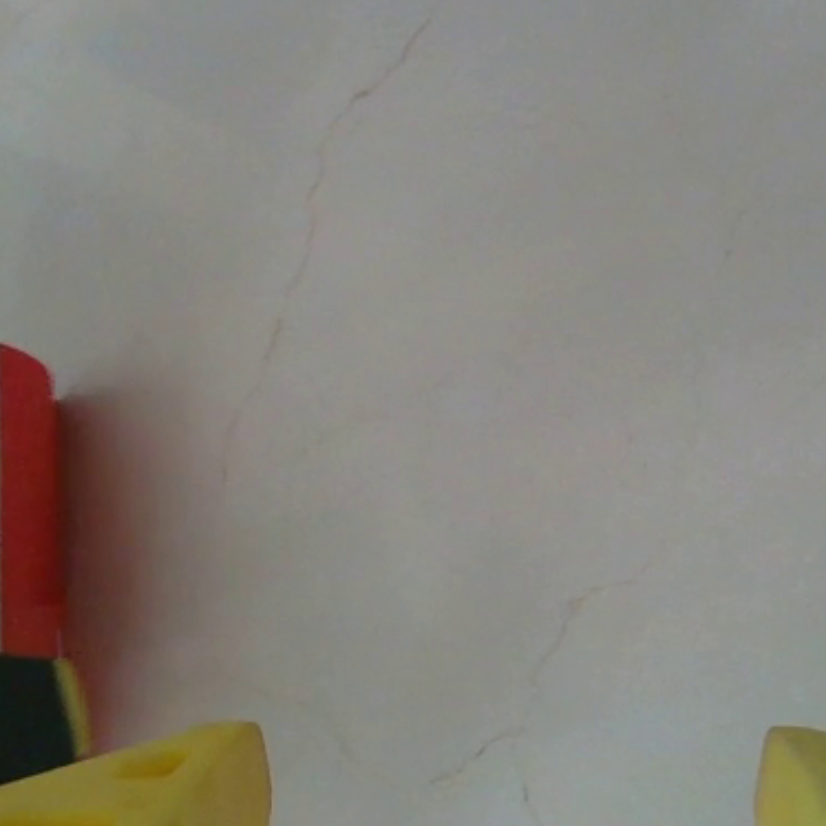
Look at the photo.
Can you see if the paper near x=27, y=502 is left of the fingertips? Yes
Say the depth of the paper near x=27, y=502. 377 mm
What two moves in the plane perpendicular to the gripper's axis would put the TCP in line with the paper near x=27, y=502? Left 211 mm / down 115 mm
